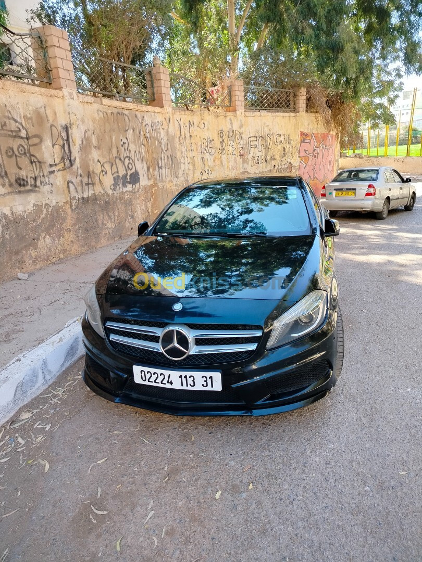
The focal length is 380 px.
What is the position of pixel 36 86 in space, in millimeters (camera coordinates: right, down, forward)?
(-2689, -3002, 5922)

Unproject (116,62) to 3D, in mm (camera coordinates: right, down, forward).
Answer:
(-1866, -4312, 7594)

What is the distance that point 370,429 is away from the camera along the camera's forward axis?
2420 mm

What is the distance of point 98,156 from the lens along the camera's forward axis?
7.14 meters

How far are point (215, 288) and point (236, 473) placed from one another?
107 centimetres

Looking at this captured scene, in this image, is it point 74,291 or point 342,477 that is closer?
point 342,477

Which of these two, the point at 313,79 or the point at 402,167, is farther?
the point at 402,167

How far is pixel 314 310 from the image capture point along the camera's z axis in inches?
91.5

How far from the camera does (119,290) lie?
260 cm

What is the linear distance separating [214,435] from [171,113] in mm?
8464

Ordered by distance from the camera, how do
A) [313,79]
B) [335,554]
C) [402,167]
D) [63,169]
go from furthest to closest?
[402,167], [313,79], [63,169], [335,554]

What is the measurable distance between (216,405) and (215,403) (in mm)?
13

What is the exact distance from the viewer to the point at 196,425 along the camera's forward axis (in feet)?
8.38

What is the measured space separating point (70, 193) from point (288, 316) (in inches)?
214

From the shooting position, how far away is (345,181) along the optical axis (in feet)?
33.1

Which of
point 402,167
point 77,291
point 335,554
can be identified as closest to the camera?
point 335,554

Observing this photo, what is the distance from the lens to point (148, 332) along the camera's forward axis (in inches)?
89.9

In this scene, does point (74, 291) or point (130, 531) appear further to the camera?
point (74, 291)

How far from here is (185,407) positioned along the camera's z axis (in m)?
2.28

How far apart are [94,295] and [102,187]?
5.10m

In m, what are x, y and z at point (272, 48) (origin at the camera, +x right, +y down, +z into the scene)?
(2.17, -8.25, 13.65)

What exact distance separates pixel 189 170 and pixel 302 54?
8150mm

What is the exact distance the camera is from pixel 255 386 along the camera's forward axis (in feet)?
7.15
